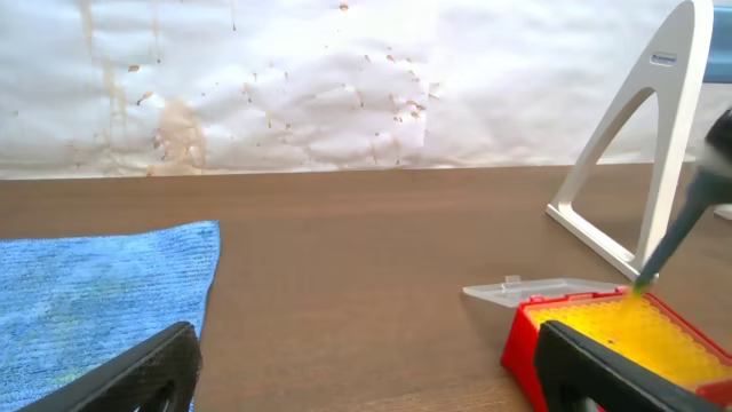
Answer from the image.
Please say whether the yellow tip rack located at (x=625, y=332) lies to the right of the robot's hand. yep
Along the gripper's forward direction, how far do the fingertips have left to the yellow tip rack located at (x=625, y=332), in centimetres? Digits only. 13.9
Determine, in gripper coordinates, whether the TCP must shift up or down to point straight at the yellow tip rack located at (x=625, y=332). down
